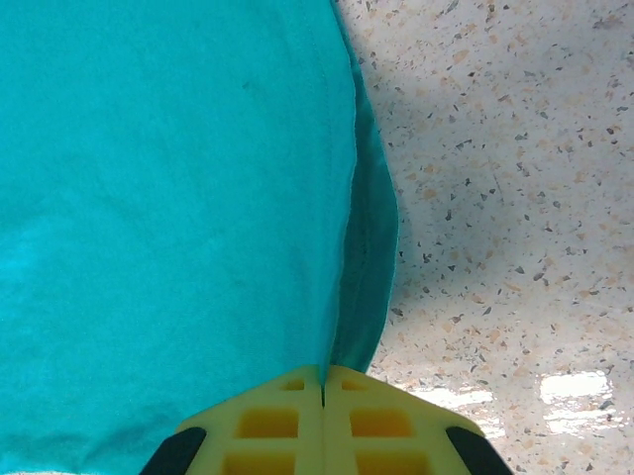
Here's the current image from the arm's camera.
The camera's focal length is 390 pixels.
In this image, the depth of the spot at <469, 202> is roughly 13.2 cm.
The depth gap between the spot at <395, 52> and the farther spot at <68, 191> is 6.0 cm.
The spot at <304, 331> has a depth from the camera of 15.5 cm.
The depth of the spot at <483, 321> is 13.3 cm.
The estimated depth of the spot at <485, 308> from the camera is 13.3 cm.
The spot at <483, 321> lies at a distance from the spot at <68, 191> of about 20.3 cm.
